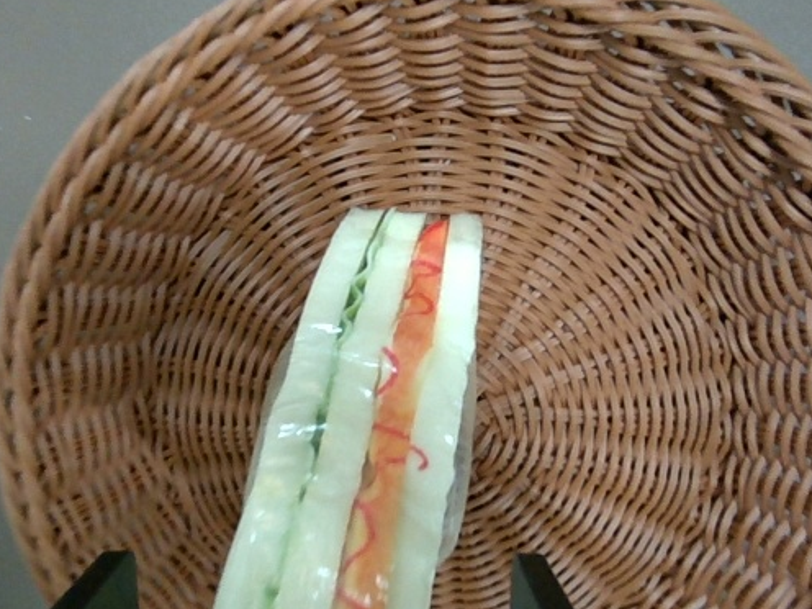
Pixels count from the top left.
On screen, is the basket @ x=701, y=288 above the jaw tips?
yes
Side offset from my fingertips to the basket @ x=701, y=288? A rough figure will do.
13 cm to the right
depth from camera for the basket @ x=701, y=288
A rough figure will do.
23 cm
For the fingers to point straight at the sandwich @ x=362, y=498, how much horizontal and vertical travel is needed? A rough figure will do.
1 cm to the right and 2 cm up
